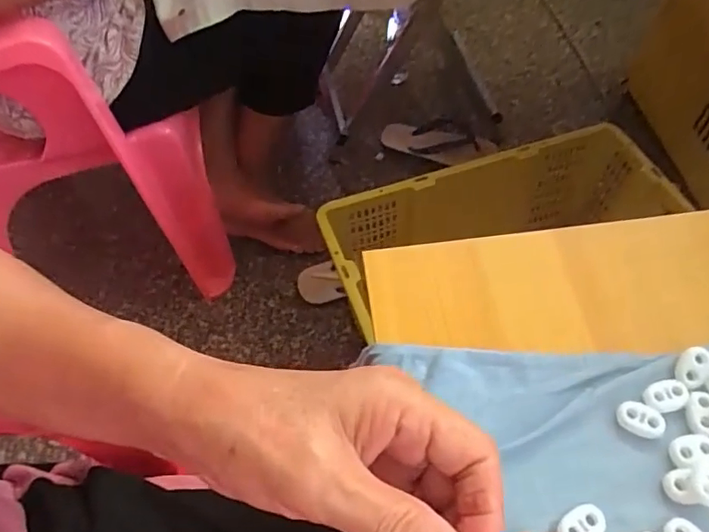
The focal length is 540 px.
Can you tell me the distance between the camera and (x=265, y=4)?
0.638m

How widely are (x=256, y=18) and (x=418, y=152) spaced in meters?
0.483

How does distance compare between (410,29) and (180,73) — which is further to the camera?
(410,29)

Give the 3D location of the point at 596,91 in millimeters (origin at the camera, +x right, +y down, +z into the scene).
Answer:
(547, -394, 1202)

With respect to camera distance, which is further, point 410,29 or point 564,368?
point 410,29

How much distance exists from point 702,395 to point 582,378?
0.192 feet

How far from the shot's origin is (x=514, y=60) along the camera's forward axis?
127.3 cm

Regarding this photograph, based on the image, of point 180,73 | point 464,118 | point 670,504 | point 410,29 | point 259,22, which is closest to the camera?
point 670,504

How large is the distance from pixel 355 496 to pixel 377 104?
117.7 cm

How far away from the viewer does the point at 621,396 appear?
271mm

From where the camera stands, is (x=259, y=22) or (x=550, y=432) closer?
(x=550, y=432)

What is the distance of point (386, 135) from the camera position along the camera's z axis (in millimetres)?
1100

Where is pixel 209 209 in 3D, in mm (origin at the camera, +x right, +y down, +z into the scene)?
(-235, -92, 896)

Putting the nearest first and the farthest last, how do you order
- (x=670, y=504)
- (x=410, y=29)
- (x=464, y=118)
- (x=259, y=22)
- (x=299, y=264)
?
1. (x=670, y=504)
2. (x=259, y=22)
3. (x=410, y=29)
4. (x=299, y=264)
5. (x=464, y=118)

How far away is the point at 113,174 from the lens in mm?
1006

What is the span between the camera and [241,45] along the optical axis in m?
0.726

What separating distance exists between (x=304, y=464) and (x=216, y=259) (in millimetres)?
799

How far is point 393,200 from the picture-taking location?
29.69 inches

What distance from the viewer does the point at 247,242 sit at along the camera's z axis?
969 millimetres

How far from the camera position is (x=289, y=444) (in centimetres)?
19.0

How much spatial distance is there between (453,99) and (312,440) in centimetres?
117.7

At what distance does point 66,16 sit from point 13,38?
11.2 centimetres

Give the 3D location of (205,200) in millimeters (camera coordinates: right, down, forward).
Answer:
(-237, -104, 881)
